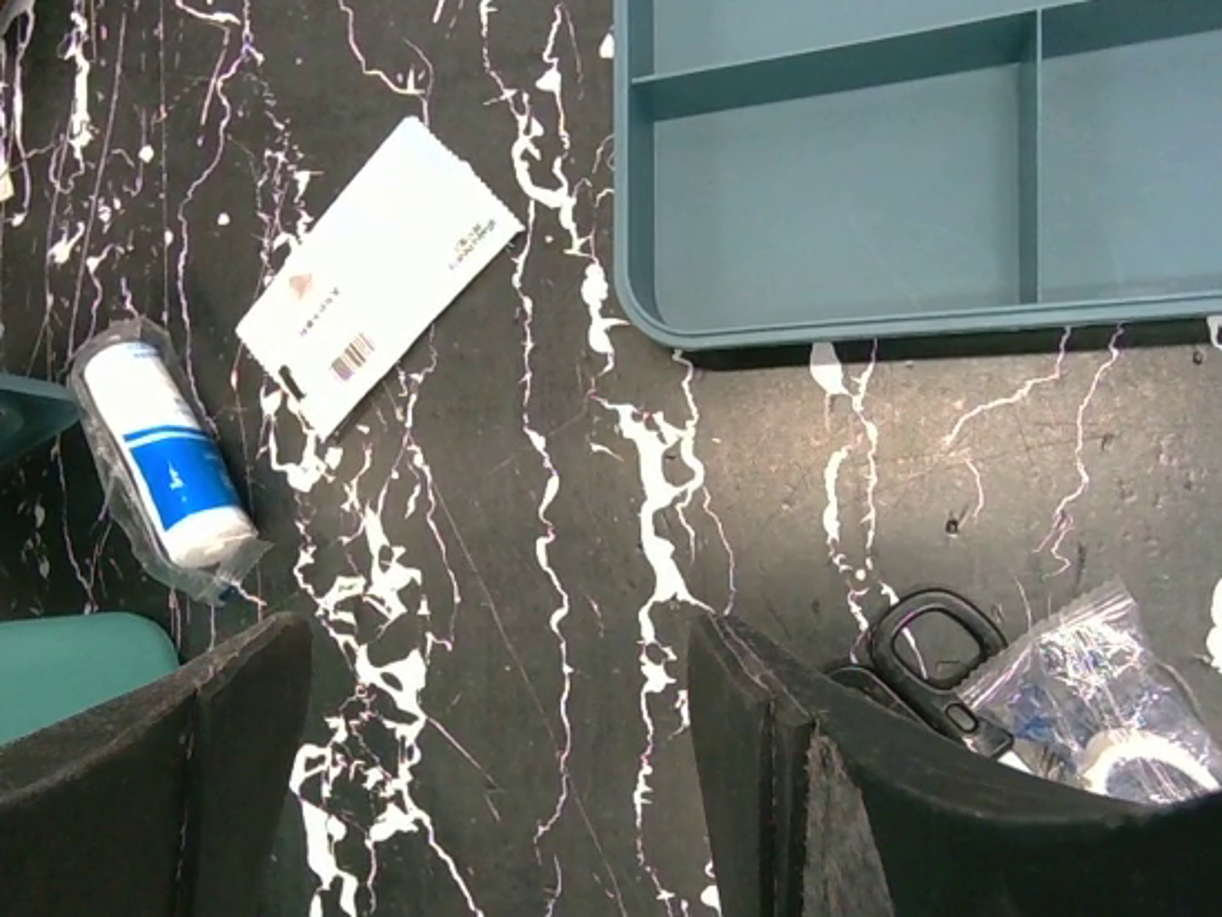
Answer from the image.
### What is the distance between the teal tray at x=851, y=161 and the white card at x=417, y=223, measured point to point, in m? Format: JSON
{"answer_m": 0.139}

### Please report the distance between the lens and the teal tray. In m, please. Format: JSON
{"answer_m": 0.250}

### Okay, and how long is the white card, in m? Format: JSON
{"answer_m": 0.101}

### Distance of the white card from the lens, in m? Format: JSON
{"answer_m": 0.296}

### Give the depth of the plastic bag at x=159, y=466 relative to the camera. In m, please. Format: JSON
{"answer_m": 0.304}

